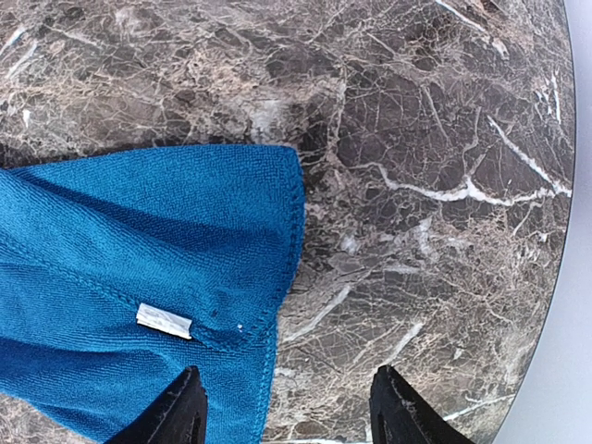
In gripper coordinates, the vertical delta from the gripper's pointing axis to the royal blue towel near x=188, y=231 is 3.0 centimetres up.
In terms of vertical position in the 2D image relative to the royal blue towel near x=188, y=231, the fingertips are further down.
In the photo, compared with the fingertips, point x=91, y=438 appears lower.
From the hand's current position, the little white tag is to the left.
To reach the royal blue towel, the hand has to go left.
